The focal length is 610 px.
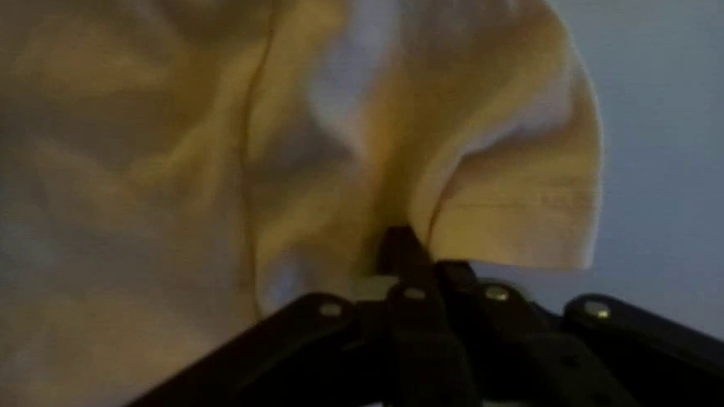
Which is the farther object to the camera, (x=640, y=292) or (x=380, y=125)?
(x=640, y=292)

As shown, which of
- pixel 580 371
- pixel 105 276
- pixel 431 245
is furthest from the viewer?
pixel 105 276

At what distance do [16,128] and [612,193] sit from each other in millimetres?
178

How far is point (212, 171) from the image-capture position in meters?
0.178

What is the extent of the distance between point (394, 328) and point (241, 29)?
9.8 centimetres

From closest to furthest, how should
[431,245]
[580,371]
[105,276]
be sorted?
1. [580,371]
2. [431,245]
3. [105,276]

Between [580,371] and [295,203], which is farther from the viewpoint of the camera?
[295,203]

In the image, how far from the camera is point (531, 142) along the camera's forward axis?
0.559 feet

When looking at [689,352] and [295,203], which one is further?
[295,203]

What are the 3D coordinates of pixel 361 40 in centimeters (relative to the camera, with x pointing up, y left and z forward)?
(4.4, 0.0, 16.2)

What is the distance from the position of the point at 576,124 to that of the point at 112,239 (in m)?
0.142

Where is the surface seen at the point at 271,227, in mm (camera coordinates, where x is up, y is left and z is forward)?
(-7, 27, 178)

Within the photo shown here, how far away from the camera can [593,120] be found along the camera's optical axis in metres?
0.170

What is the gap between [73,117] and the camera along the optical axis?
0.568 ft

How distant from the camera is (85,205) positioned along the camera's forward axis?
18.2 cm

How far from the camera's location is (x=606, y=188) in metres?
0.185

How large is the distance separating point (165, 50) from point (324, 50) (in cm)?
4.7

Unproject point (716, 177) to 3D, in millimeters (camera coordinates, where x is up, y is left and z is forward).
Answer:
(8, -101, 183)

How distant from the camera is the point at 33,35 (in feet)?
0.543

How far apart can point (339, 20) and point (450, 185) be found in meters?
0.055

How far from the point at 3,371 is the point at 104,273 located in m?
0.054

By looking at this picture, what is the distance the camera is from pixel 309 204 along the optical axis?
0.175 m

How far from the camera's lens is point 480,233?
176 millimetres
